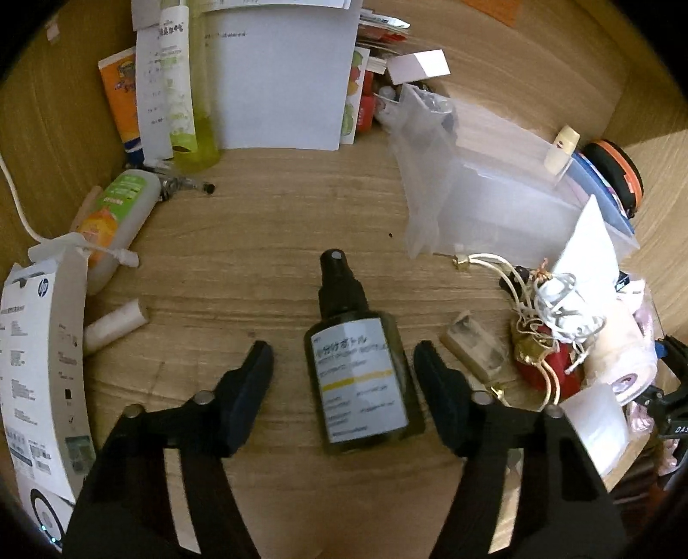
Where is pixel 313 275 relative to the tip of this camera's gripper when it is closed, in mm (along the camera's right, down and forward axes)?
(-20, -38, 40)

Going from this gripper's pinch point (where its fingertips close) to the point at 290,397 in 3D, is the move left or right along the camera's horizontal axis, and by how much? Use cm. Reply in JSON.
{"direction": "left", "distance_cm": 2.8}

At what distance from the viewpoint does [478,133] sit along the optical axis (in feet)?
0.735

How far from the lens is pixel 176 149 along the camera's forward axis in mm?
177

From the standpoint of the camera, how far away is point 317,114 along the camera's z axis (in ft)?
0.697

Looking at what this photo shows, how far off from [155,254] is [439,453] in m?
0.228

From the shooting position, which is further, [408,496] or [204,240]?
[204,240]

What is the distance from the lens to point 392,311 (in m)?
0.163

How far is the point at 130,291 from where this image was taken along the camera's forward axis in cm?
14.0

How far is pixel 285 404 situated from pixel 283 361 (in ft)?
0.078

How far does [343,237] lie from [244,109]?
0.518ft

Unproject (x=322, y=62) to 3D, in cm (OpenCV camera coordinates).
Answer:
(-1.8, -18.2, 16.6)

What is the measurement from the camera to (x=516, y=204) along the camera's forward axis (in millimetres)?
142

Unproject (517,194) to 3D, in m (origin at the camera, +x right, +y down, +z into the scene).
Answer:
(0.110, -0.055, 0.135)

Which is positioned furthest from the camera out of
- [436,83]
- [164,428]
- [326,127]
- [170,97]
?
[436,83]

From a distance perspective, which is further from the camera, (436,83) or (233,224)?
(436,83)

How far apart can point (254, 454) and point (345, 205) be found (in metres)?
0.190

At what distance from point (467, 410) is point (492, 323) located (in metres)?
0.116

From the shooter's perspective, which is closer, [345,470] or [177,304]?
[345,470]

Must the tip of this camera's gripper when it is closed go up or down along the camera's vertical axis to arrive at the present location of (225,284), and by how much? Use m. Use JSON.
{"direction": "up", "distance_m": 0.032}

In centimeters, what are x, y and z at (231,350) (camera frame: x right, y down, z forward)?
(-6.3, 3.9, 13.4)

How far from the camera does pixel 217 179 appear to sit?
21.4 cm

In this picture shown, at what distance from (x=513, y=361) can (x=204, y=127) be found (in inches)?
12.00

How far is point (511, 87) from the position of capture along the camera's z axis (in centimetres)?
26.5

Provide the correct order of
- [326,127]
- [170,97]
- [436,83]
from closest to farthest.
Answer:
1. [170,97]
2. [326,127]
3. [436,83]

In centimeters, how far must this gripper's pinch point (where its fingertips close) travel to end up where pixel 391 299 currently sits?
5.4

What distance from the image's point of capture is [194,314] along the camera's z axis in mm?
142
